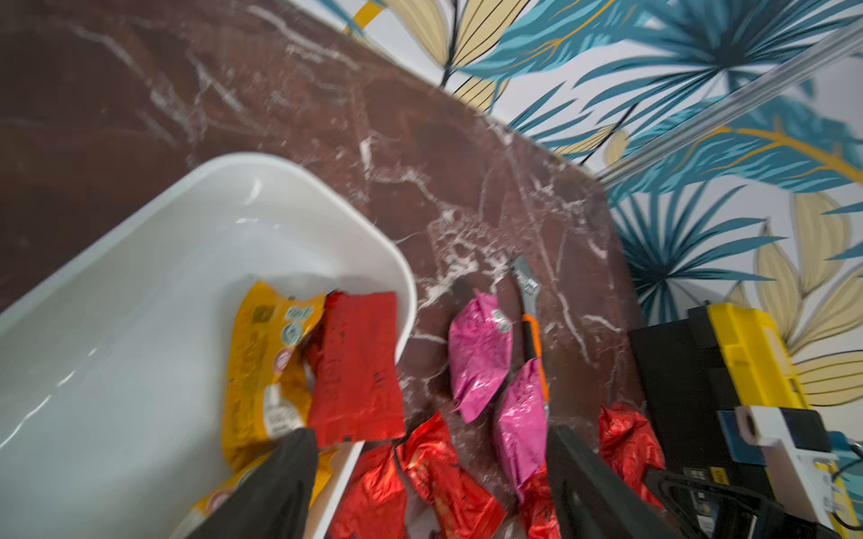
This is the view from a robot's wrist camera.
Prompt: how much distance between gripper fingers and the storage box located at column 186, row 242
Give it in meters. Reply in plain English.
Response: The storage box located at column 186, row 242 lies roughly 0.210 m from the fingertips.

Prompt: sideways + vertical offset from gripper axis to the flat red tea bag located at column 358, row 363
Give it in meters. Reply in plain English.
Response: The sideways and vertical offset from the gripper's axis to the flat red tea bag located at column 358, row 363 is 0.046 m left and 0.050 m down.

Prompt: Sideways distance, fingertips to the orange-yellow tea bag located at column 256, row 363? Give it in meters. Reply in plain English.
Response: The lateral move that lines the hand up with the orange-yellow tea bag located at column 256, row 363 is 0.108 m left.

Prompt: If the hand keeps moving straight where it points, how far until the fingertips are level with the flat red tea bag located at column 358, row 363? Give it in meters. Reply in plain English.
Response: Measured along the approach axis, the fingertips are short of the flat red tea bag located at column 358, row 363 by 0.084 m.

